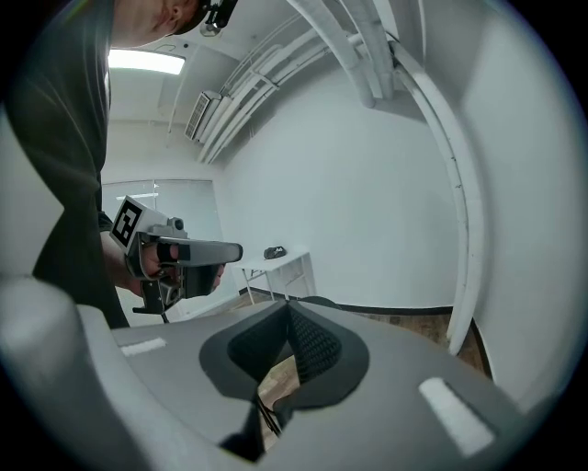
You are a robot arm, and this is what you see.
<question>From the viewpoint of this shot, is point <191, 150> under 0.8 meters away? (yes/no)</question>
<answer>No</answer>
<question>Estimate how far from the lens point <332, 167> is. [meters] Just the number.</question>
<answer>1.270</answer>
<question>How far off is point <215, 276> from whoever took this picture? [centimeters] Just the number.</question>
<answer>17.8</answer>
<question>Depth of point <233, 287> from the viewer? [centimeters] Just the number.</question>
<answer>254.9</answer>
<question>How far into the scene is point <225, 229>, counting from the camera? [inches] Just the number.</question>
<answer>99.7</answer>
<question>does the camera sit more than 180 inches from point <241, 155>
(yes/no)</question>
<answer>No</answer>
